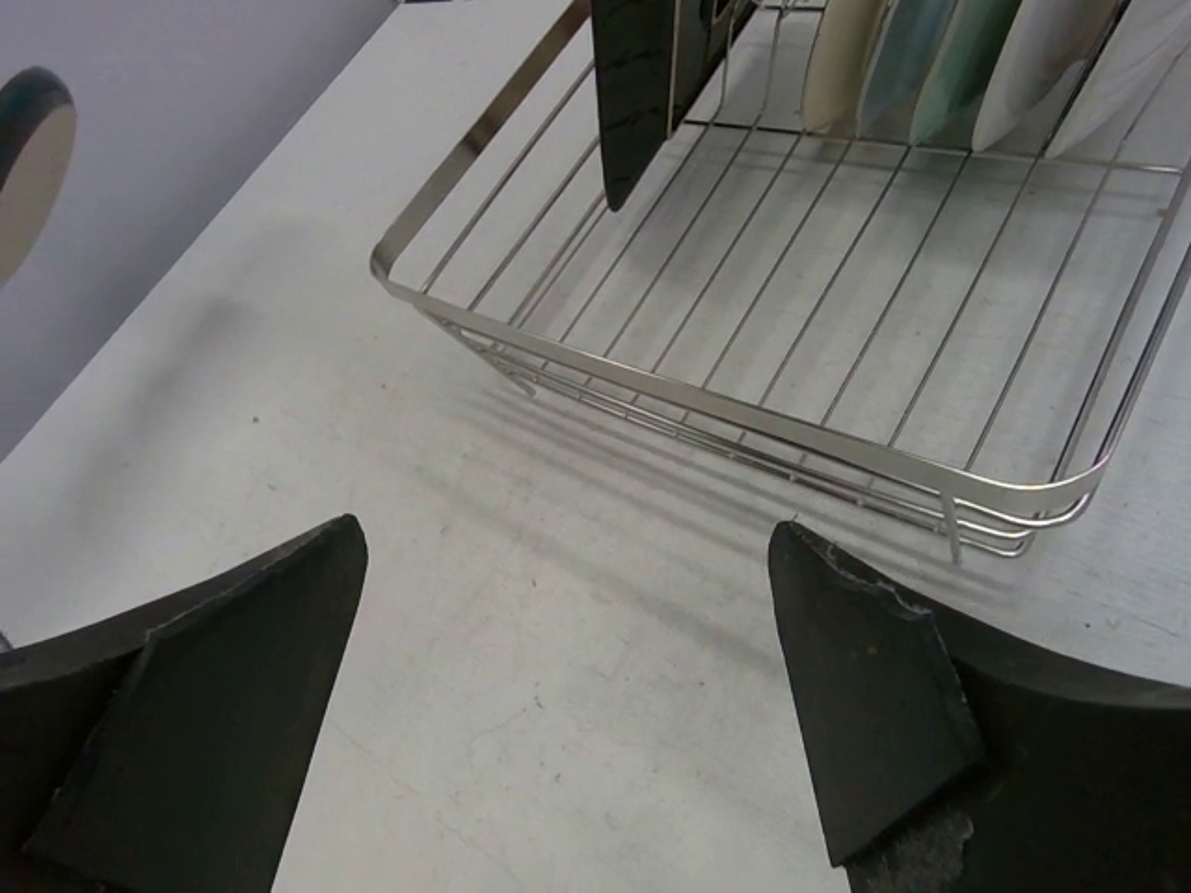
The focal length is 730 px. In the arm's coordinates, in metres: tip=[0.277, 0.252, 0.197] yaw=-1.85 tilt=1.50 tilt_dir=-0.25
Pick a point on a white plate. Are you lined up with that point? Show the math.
White plate: pixel (1150, 36)
Going straight down, the gripper lands at: (747, 740)
Offset right in the picture ≈ 0.187 m
Offset up in the picture ≈ 0.195 m
Picture right, in the arm's axes = (cos(yaw), sin(yaw)) = (cos(-1.85), sin(-1.85)) = (-0.276, -0.961)
Picture up, in the arm's axes = (-sin(yaw), cos(yaw)) = (0.961, -0.276)
Move = offset right × picture right + offset up × picture up = 0.187 × (-0.276, -0.961) + 0.195 × (0.961, -0.276) = (0.136, -0.234) m
Target = tip + move = (0.277, 0.252) + (0.136, -0.234) = (0.413, 0.018) m
Length of the move = √(0.136² + (-0.234)²) = 0.271 m
Lined up (within 0.02 m)? 0.271 ≥ 0.02, so no
